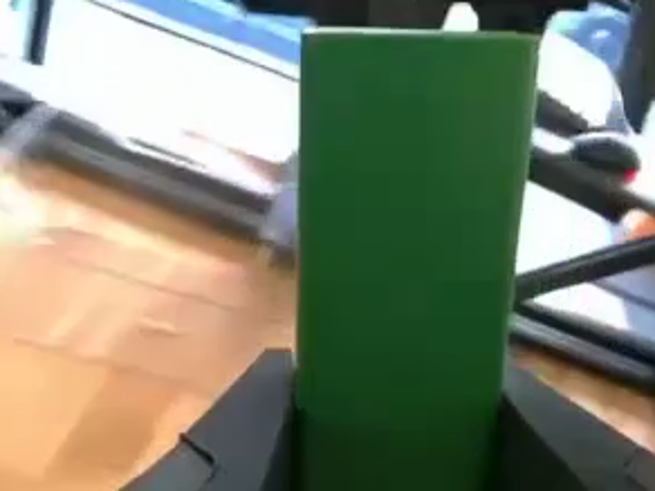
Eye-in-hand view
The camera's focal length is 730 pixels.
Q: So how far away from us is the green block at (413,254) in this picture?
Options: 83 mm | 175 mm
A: 83 mm
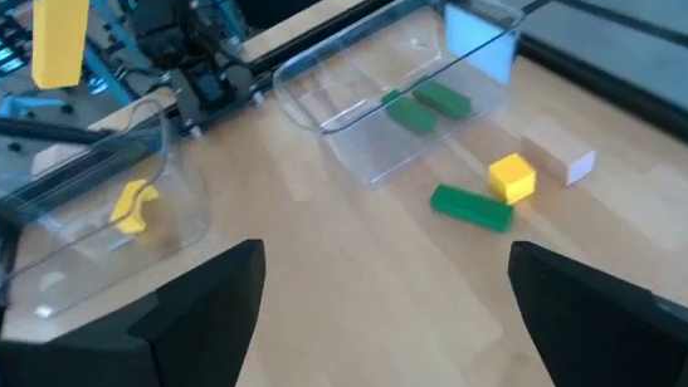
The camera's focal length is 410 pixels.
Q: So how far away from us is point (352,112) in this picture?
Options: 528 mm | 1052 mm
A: 528 mm
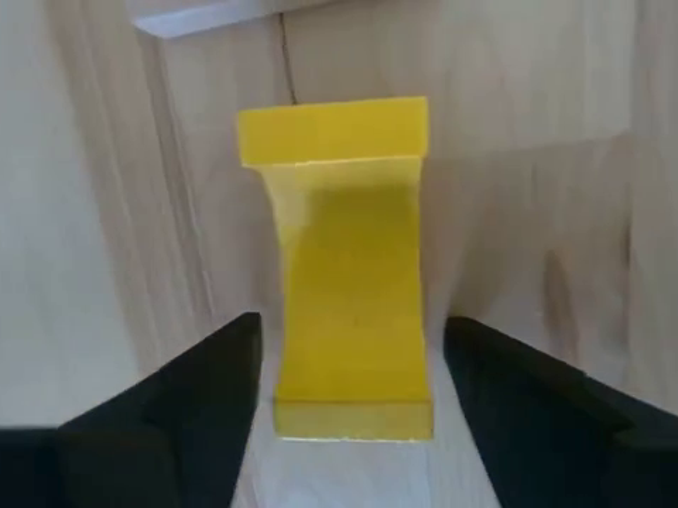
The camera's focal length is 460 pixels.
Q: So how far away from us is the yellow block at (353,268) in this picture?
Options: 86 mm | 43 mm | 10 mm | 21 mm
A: 86 mm
